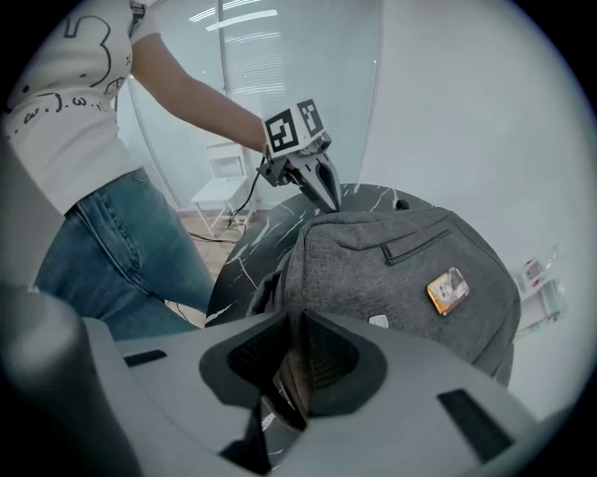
The depth of pixel (169,197) is 56 inches.
When pixel (234,254) and pixel (222,238) are compared by camera distance, the farther is pixel (222,238).
The estimated depth of pixel (188,160) from the camera is 42 inches.
When pixel (366,211) and pixel (186,179) are compared by camera distance, the farther is pixel (186,179).
Pixel (343,323) appears at a camera distance of 3 inches.
A string stretched from pixel (188,160) to pixel (366,211) would measure 64 inches.
